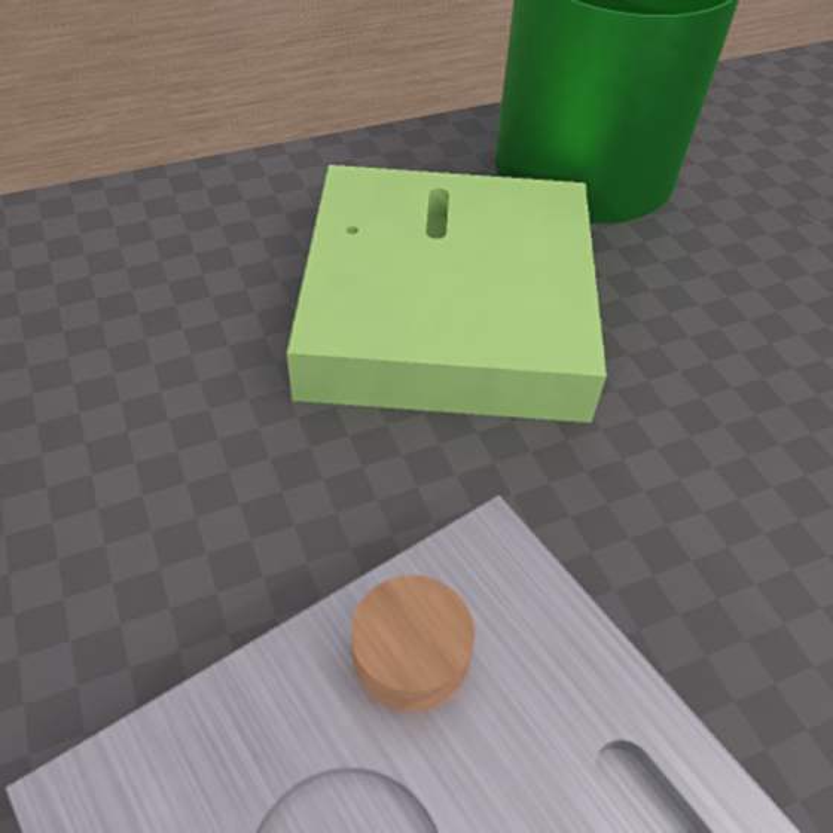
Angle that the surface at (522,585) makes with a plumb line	90°
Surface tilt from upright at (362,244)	90°
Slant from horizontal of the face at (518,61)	90°
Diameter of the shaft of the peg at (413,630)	3 centimeters
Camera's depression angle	51°
